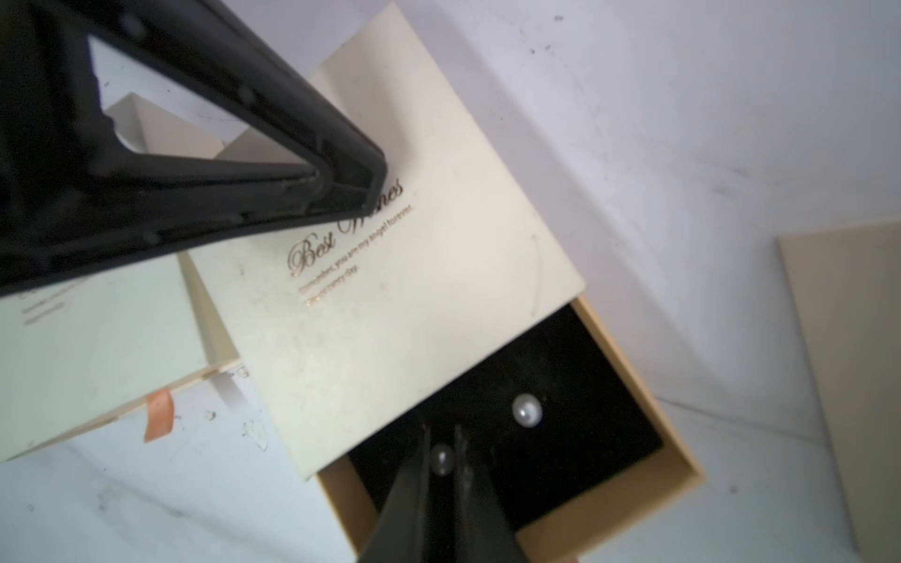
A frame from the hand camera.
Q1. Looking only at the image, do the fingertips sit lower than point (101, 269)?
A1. yes

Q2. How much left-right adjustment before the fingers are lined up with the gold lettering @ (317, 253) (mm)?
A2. 36mm left

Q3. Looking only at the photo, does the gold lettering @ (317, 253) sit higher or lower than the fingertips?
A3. higher

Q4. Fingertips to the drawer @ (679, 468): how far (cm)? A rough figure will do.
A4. 6cm

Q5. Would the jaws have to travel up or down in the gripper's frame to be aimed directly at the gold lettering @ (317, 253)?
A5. up

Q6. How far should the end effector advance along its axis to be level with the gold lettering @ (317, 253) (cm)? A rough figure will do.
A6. 2cm

